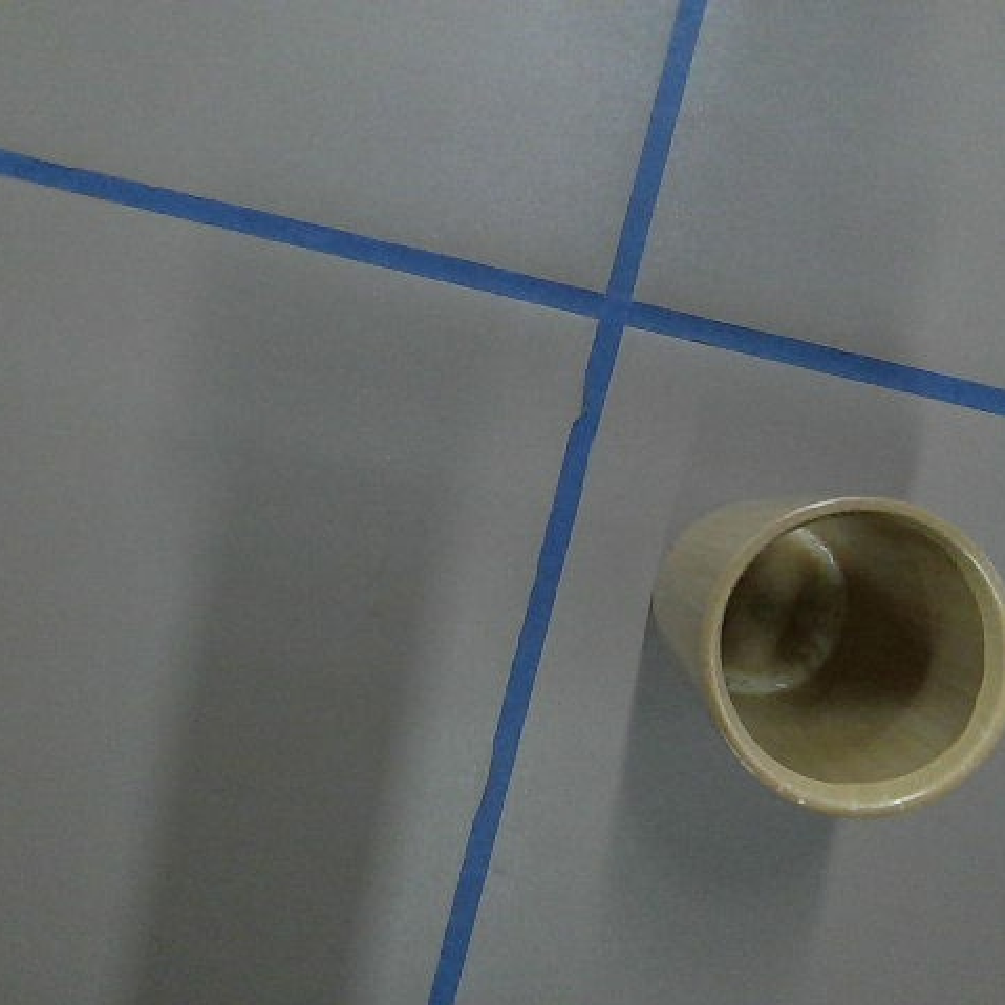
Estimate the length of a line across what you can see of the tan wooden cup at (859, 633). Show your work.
Actual size ≈ 8.3 cm
Edges: (714, 722), (982, 558)
Size in pixels = √((982 - 714)² + (722 - 558)²) = 314 px
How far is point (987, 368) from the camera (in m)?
0.376
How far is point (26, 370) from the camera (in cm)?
38.2
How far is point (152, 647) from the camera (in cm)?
38.2
